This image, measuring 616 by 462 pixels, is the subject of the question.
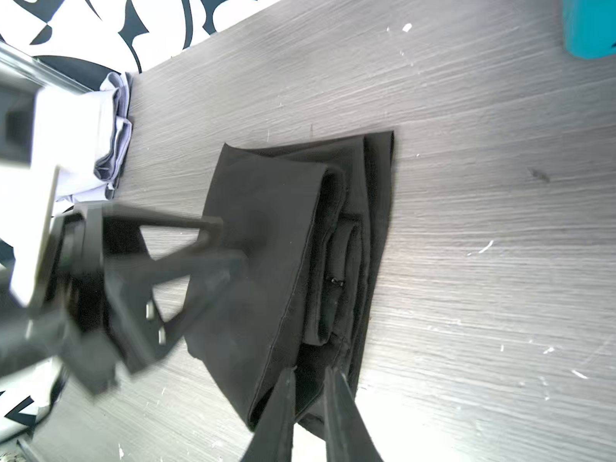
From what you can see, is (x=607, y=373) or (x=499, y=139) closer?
(x=607, y=373)

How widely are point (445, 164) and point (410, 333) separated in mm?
138

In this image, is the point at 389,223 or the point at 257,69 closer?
the point at 389,223

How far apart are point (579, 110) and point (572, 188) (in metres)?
0.054

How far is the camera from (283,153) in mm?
318

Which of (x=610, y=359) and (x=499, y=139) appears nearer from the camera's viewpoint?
(x=610, y=359)

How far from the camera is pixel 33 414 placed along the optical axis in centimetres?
58.7

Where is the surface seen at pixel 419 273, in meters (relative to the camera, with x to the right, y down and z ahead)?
(0.095, 0.034, 0.218)

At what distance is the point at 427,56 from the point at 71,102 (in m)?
0.273

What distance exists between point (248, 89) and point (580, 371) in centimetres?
43.4

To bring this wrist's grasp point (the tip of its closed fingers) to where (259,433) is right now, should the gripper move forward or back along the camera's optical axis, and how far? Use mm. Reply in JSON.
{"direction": "back", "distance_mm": 29}

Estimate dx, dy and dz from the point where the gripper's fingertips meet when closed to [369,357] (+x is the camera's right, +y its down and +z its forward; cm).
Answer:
(5.1, 5.4, 13.3)

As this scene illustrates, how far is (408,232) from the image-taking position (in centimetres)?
22.7

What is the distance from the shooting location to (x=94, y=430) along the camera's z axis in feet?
1.460

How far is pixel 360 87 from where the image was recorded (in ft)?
0.915

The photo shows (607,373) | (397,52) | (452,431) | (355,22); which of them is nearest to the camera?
(607,373)

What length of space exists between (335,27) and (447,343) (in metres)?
0.338

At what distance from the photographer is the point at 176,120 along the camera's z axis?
0.467 m

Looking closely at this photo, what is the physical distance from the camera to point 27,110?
10.1 centimetres

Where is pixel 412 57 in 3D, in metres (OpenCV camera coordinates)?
(0.103, -0.160, 0.253)

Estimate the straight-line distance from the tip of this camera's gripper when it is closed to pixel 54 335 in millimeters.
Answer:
135

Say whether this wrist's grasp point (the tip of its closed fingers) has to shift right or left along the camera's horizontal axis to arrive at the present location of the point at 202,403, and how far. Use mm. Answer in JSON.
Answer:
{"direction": "left", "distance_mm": 135}

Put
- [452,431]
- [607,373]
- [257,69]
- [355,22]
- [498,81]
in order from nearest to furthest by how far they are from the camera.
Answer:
[607,373] → [452,431] → [498,81] → [355,22] → [257,69]

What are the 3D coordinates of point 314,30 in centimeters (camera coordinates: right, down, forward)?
(0.8, -23.7, 32.9)

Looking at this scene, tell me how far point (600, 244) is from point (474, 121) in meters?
0.119

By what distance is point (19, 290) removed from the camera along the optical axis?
0.453ft

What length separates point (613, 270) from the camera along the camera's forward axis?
158 mm
